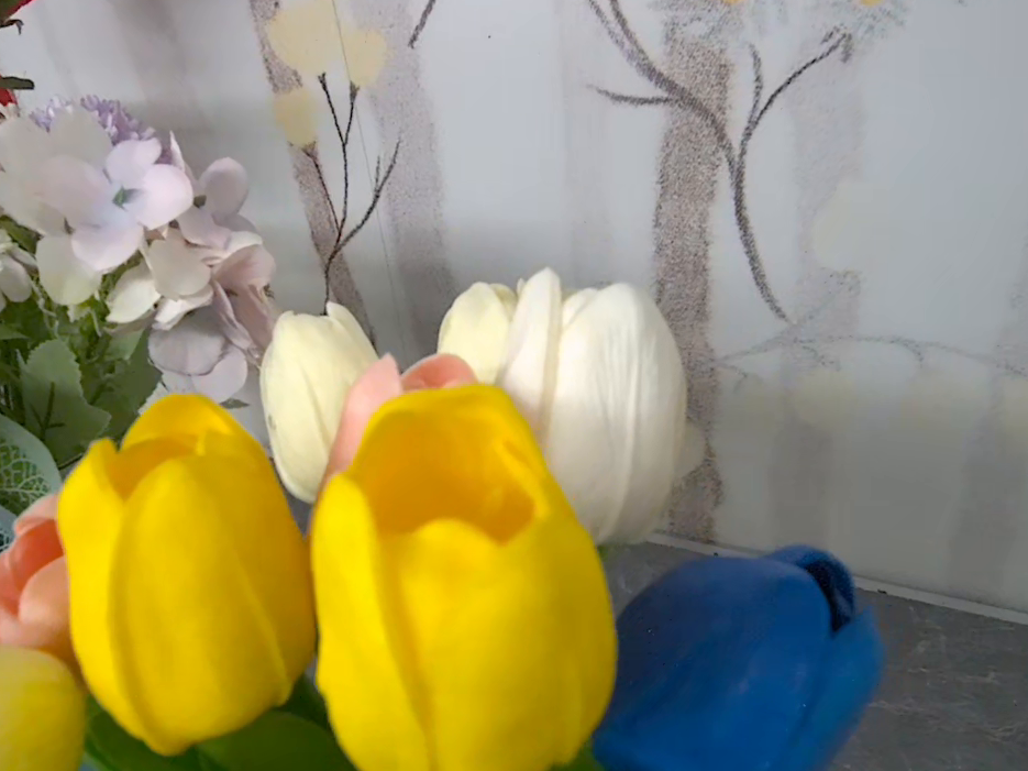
### Hey, how wide's the lowest yellow tulip near (188, 555)?
A) 14 mm
B) 31 mm
C) 7 mm
D) 66 mm
B)

### what's the real distance the lowest yellow tulip near (188, 555) to the blue tulip near (744, 638)
A) 39 mm
B) 73 mm
B)

### What's the camera depth reading for the lowest yellow tulip near (188, 555)?
A) 93 mm
B) 168 mm
C) 304 mm
D) 51 mm
A)

